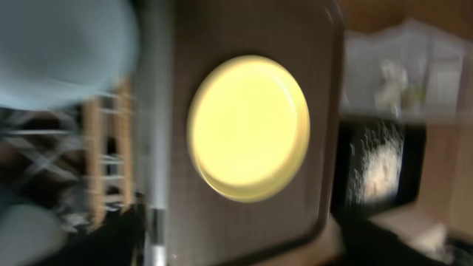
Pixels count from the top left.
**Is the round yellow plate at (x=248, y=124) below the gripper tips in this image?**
No.

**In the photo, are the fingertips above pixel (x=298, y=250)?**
Yes.

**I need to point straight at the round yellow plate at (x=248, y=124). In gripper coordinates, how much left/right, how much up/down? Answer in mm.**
Right 14 mm, then down 62 mm.

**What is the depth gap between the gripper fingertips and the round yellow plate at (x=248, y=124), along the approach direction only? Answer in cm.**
23.2 cm.

